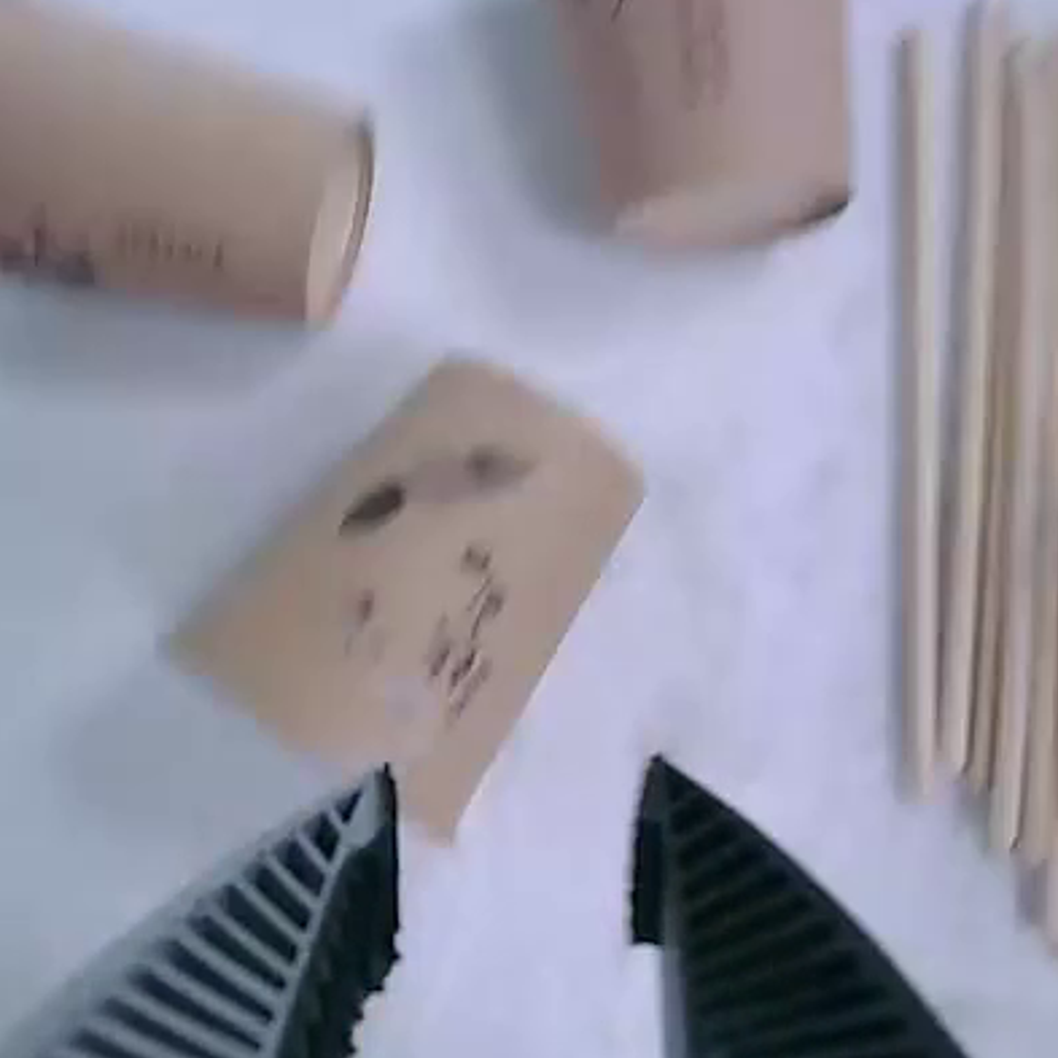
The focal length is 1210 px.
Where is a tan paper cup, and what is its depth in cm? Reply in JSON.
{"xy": [68, 146], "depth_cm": 25.0}
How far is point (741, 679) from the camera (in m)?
0.271
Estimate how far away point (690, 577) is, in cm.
27.7
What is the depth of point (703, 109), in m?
0.241
